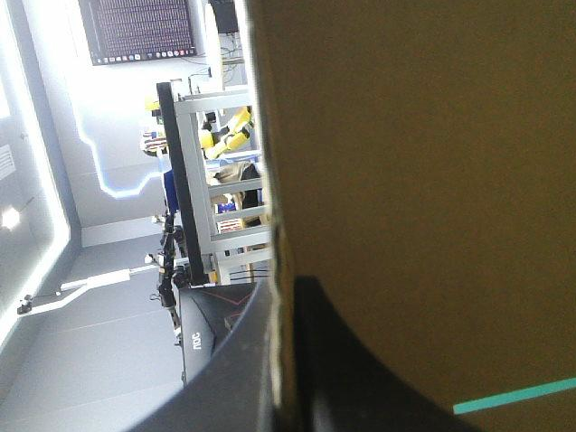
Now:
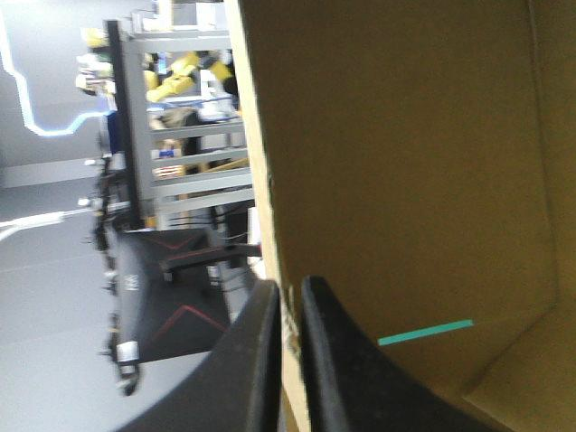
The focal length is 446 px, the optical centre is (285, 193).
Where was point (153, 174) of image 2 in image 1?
[213, 229]
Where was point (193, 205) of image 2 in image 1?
[255, 258]
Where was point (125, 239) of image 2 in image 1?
[188, 296]
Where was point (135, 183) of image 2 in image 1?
[194, 239]
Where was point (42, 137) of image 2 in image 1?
[113, 198]
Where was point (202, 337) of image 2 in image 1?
hidden
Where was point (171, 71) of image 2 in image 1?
[225, 128]
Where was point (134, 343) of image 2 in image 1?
hidden
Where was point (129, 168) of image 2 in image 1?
[186, 225]
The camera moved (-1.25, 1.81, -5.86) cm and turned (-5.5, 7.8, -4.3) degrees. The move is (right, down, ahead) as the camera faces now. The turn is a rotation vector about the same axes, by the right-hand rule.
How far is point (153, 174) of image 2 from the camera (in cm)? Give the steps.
Match in image 1: (213, 229)
Lens distortion: small
Corrected for the turn = (213, 229) rotated by (5.5, -7.8, 4.3) degrees = (148, 179)
Parallax in x = 148 - 153 = -5 px, too small to triangulate
Depth by eye ~ 210.6 cm
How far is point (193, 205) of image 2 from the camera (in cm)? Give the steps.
Match in image 1: (255, 258)
Lens distortion: small
Corrected for the turn = (255, 258) rotated by (5.5, -7.8, 4.3) degrees = (190, 211)
Parallax in y = 211 - 205 = 6 px, too small to triangulate
Depth by eye ~ 239.2 cm
